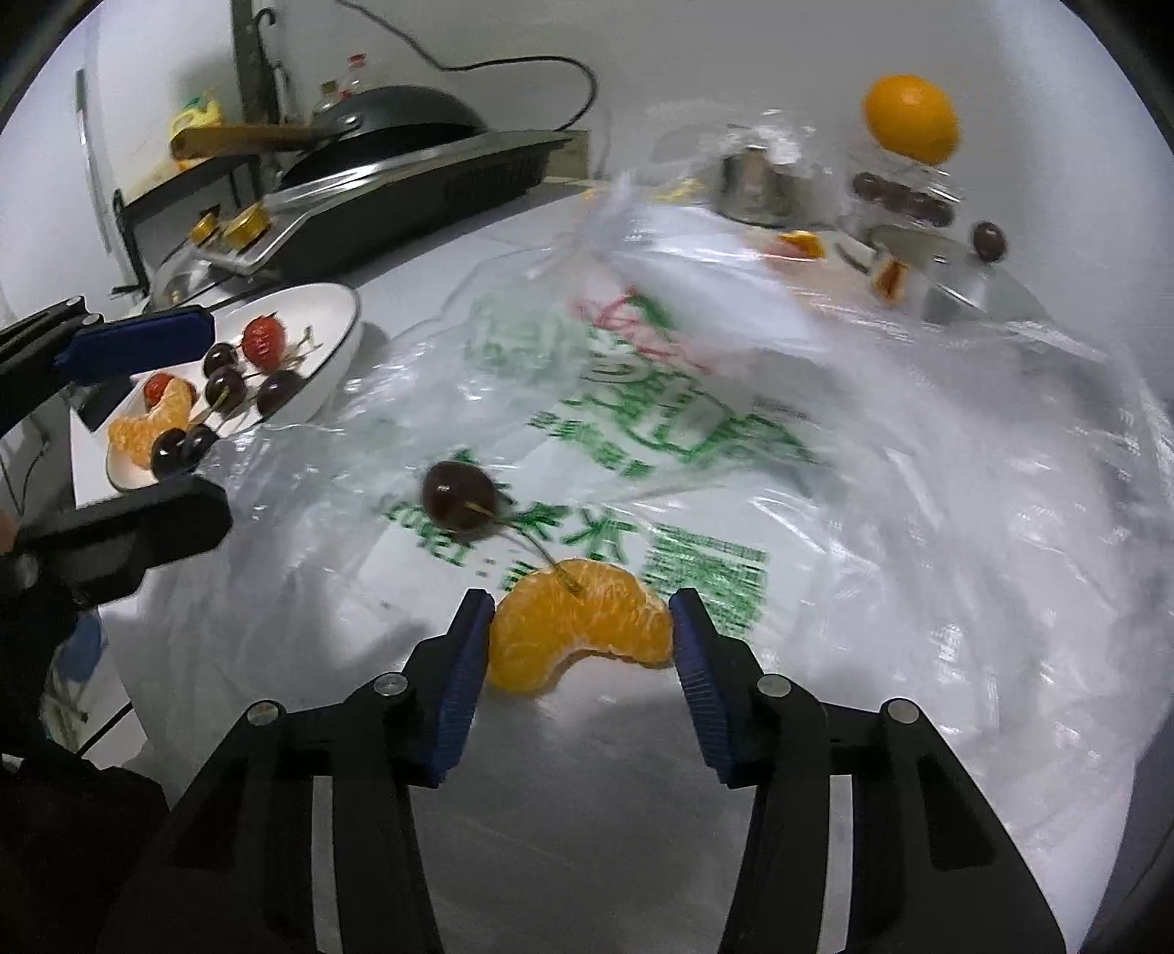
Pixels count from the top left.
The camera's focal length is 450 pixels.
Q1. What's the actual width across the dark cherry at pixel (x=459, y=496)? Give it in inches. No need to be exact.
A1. Approx. 1 inch.

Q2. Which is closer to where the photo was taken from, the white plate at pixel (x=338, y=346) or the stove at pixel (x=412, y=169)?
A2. The white plate.

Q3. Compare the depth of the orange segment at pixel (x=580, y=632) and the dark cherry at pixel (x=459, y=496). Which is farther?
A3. The dark cherry.

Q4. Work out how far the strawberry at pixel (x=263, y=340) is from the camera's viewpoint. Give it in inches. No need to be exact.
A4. Approx. 8 inches.

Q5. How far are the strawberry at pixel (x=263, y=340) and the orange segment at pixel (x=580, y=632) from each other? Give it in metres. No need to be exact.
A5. Approx. 0.24 metres.

